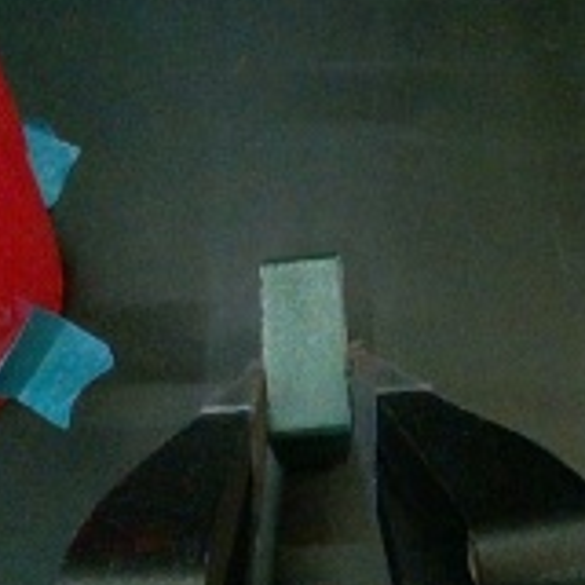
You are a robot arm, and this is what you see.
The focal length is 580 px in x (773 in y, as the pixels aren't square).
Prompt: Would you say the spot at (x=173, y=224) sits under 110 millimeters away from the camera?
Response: no

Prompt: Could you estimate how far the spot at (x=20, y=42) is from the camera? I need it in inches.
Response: roughly 8.9 inches

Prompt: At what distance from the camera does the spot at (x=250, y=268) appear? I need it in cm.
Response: roughly 19.6 centimeters

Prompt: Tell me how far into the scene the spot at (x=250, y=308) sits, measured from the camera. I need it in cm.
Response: roughly 19.2 centimeters

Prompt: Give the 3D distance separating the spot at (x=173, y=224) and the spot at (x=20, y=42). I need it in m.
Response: roughly 0.089 meters

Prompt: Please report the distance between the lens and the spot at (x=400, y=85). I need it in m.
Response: roughly 0.216 meters

